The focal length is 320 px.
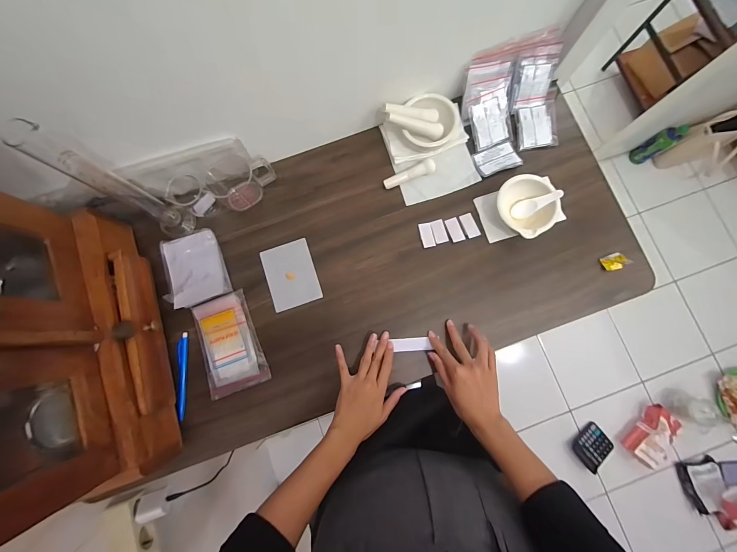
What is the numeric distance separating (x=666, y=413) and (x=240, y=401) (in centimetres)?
144.2

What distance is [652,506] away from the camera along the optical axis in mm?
1169

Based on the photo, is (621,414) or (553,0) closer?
(553,0)

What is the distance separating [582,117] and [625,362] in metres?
1.084

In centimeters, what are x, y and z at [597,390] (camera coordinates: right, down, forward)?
(89.8, 45.1, 124.4)

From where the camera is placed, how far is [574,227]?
543mm

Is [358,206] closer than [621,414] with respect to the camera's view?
Yes

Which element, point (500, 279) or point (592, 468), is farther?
point (592, 468)

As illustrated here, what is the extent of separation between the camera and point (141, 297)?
48.2cm

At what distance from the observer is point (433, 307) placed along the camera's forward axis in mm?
545

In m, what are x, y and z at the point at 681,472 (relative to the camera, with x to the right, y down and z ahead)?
(1.176, 0.738, 1.191)

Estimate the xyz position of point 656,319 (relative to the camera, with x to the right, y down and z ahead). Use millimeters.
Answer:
(1149, 174, 1267)

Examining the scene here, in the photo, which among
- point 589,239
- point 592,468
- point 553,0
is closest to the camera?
point 553,0

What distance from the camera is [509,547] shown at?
1.106 feet

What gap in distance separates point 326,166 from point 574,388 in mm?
1282

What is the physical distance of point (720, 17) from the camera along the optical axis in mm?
1008

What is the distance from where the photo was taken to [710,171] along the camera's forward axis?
4.322ft

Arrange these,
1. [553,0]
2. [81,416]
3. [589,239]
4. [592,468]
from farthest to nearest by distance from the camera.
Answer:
[592,468]
[589,239]
[553,0]
[81,416]

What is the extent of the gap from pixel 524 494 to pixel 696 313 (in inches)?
58.15

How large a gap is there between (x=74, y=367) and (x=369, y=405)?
1.234 feet

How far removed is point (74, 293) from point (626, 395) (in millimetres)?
1680

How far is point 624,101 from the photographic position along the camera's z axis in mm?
1374

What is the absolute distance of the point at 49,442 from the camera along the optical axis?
463 millimetres
